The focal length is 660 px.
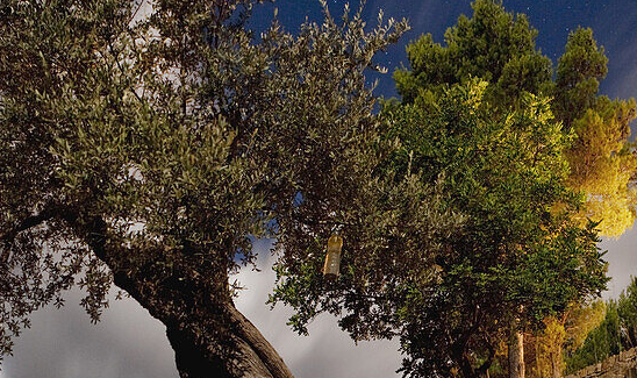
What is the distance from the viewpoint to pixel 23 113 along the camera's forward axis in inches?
382

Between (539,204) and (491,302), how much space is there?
9.02ft

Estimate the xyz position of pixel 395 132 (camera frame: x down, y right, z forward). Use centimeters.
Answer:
(-134, 185, 1567)

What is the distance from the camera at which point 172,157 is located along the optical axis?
9268 millimetres

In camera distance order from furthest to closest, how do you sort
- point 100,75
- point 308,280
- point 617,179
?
1. point 617,179
2. point 308,280
3. point 100,75

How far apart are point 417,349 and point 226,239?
8.61 metres

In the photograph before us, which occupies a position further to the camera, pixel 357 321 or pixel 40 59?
pixel 357 321

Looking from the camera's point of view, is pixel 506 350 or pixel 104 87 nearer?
pixel 104 87

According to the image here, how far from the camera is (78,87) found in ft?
33.2

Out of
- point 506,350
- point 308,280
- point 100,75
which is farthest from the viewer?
point 506,350

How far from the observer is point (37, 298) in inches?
479

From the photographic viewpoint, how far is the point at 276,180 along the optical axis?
35.9 ft

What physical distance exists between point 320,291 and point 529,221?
5.07m

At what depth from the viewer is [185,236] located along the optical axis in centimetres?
932

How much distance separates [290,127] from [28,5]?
14.7 ft

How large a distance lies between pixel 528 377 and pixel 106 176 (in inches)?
620

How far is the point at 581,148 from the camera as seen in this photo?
70.8 ft

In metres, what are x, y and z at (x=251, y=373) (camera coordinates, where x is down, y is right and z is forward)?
(2.93, -1.06, 10.26)

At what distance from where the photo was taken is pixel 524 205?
15.1 metres

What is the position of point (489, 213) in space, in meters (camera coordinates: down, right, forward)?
(0.56, 3.82, 14.53)

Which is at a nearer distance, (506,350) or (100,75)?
(100,75)

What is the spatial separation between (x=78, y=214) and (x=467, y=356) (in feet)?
33.6

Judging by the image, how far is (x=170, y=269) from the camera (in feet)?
33.2
